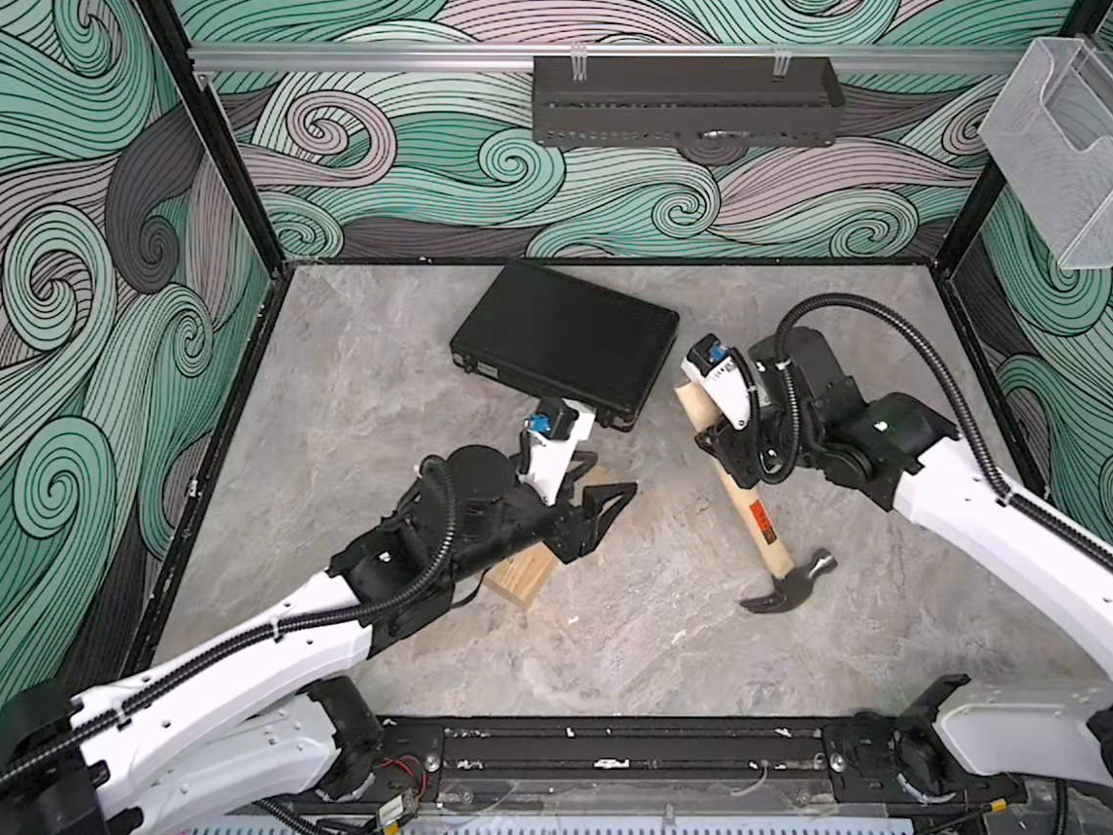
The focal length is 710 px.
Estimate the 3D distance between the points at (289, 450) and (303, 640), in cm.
55.3
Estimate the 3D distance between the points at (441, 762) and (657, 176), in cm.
84.2
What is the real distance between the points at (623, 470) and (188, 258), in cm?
69.1
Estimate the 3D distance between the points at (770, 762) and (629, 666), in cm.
17.5
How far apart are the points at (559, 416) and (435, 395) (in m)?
0.485
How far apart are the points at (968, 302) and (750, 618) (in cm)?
72.3
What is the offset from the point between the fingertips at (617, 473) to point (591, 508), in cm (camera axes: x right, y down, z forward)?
-2.7, 1.4, -8.2
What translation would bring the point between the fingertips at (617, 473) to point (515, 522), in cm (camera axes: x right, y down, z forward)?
-9.6, 2.1, -10.1
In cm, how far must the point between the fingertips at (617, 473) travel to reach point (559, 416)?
14.3
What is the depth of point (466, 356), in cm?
104.4
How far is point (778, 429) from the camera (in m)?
0.652
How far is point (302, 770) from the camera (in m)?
0.603
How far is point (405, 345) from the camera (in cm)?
111.9
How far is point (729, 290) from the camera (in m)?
1.199
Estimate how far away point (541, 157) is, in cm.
113.0
